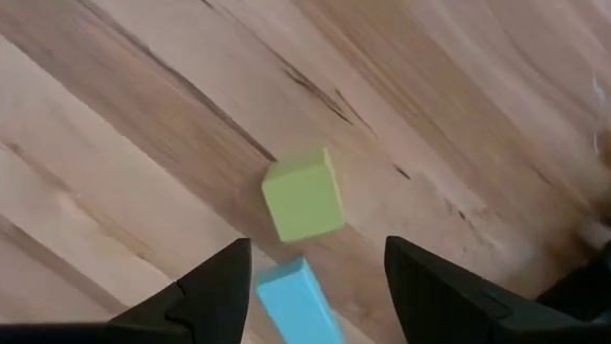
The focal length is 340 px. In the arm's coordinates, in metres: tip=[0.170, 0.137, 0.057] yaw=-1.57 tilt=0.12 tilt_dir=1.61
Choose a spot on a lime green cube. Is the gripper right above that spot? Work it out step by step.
Lime green cube: at (304, 195)
Where the gripper would land: (326, 202)
Offset right in the image ≈ -0.010 m
Offset up in the image ≈ 0.002 m
Image right, in the arm's axes = (cos(yaw), sin(yaw)) = (cos(-1.57), sin(-1.57)) = (0.001, -1.000)
Image up, in the arm's axes = (-sin(yaw), cos(yaw)) = (1.000, 0.001)
Move = offset right · image right + offset up · image up = -0.010 · (0.001, -1.000) + 0.002 · (1.000, 0.001) = (0.002, 0.010) m
New position = tip + move = (0.170, 0.137) + (0.002, 0.010) = (0.172, 0.147) m
Length of the move = √(0.002² + 0.010²) = 0.010 m
Lined up (within 0.02 m)? 0.010 < 0.02, so yes
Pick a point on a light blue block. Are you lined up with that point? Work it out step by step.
Light blue block: at (300, 312)
Where the gripper would land: (326, 202)
Offset right in the image ≈ -0.012 m
Offset up in the image ≈ -0.072 m
Image right, in the arm's axes = (cos(yaw), sin(yaw)) = (cos(-1.57), sin(-1.57)) = (0.001, -1.000)
Image up, in the arm's axes = (-sin(yaw), cos(yaw)) = (1.000, 0.001)
Move = offset right · image right + offset up · image up = -0.012 · (0.001, -1.000) + (-0.072) · (1.000, 0.001) = (-0.072, 0.012) m
New position = tip + move = (0.170, 0.137) + (-0.072, 0.012) = (0.098, 0.149) m
Length of the move = √((-0.072)² + 0.012²) = 0.073 m
Lined up (within 0.02 m)? 0.073 ≥ 0.02, so no
